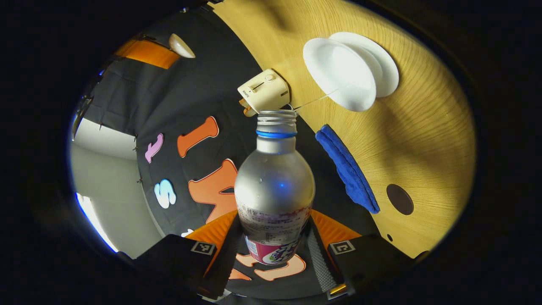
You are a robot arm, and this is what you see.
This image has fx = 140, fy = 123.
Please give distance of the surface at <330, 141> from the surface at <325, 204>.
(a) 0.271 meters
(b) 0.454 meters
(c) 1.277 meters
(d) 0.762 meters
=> a
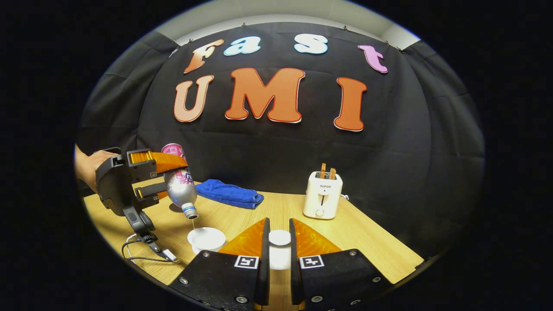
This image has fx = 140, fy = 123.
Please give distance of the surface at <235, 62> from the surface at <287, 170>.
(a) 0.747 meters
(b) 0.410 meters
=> a
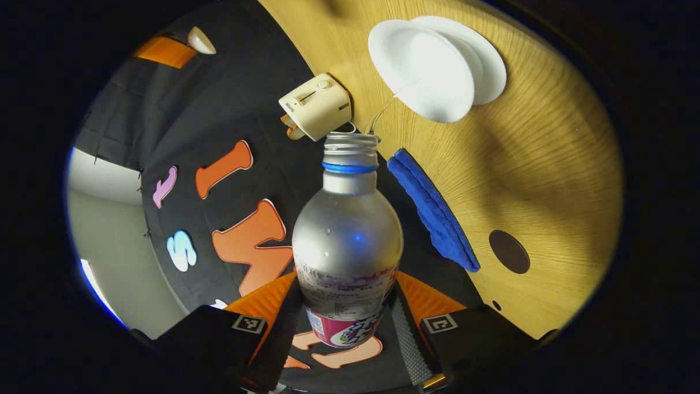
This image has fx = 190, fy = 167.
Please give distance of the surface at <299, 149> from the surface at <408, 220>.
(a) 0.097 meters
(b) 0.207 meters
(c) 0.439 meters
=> c
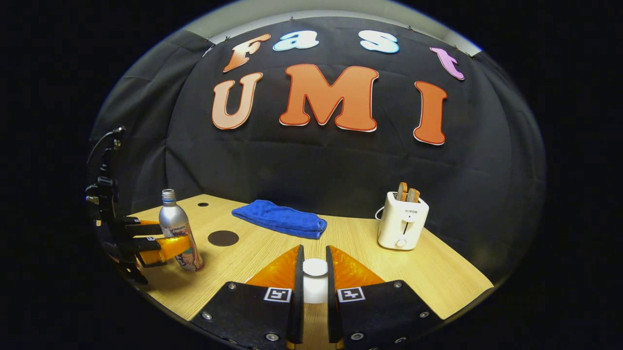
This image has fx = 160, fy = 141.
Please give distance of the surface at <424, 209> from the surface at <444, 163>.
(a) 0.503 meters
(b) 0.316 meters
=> b
